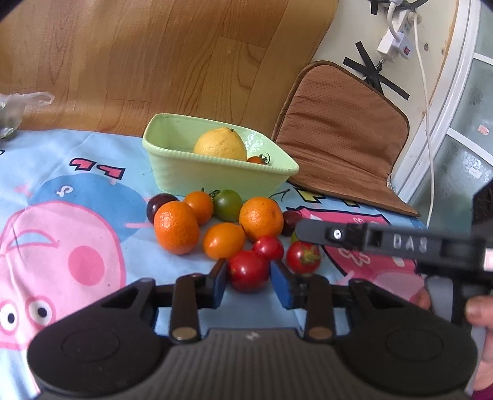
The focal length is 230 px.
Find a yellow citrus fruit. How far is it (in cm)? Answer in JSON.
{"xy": [220, 144], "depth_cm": 24.6}
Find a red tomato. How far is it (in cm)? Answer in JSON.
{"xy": [248, 270], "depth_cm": 14.3}
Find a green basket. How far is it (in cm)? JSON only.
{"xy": [197, 172], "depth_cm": 20.3}
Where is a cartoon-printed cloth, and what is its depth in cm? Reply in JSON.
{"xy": [77, 222], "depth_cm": 14.9}
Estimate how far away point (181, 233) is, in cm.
15.0
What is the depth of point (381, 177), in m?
0.540
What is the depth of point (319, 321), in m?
0.066
